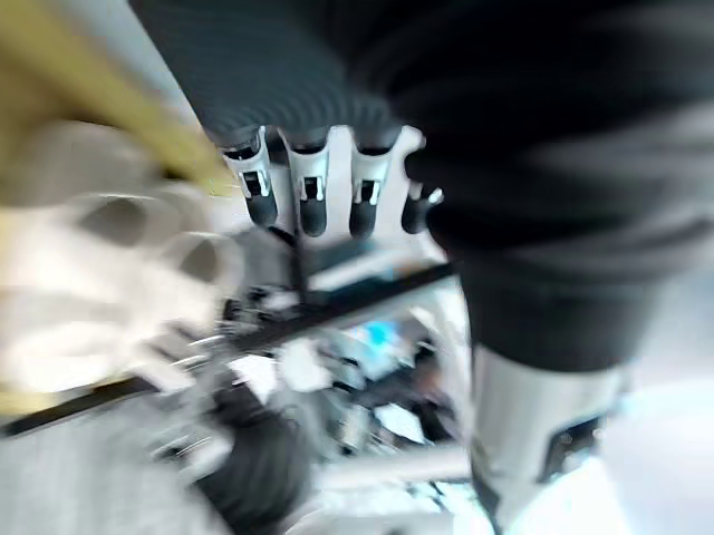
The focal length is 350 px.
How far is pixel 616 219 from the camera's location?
62 millimetres

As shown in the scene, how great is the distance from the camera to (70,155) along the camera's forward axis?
0.315 m

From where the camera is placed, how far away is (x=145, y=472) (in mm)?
703

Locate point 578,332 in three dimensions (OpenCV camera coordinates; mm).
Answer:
(55, 11, 90)

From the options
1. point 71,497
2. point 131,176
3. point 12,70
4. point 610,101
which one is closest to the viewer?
point 610,101

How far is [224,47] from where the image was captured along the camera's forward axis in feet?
0.221

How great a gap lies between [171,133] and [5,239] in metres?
0.182

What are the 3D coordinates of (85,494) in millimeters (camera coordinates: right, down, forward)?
(-489, 358, 603)

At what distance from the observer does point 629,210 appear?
61mm

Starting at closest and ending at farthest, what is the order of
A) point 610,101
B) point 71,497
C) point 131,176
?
1. point 610,101
2. point 131,176
3. point 71,497

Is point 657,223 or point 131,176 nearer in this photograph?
point 657,223

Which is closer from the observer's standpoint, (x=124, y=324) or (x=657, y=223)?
(x=657, y=223)

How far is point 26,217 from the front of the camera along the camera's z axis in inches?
10.87

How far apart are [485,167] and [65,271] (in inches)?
13.76

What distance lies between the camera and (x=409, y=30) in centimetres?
5.6

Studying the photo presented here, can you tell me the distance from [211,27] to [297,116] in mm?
28

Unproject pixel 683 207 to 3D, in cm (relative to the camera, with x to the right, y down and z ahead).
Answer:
(5.8, -1.5, 6.4)

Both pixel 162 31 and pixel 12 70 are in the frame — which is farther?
pixel 12 70

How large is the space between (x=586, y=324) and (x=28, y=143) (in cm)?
43.8

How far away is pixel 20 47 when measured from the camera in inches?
10.32

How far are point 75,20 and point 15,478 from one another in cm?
65.3

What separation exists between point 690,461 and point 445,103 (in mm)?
1992

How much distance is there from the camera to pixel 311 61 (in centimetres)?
7.0
